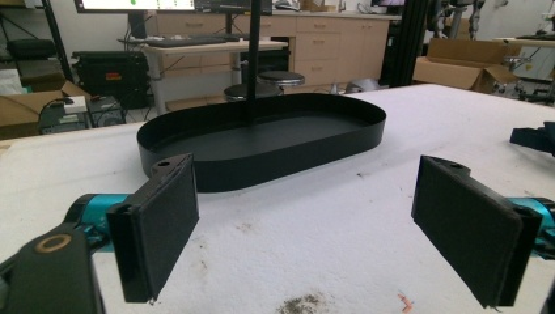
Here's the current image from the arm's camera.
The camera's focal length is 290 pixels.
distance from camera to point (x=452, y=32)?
247.0 centimetres from the camera.
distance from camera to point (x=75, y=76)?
240.6 centimetres from the camera.
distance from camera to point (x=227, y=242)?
19.1 centimetres from the camera.
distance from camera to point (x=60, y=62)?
231.3 centimetres from the camera.
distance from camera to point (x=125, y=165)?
28.7 centimetres from the camera.
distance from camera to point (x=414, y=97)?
58.2 centimetres from the camera.
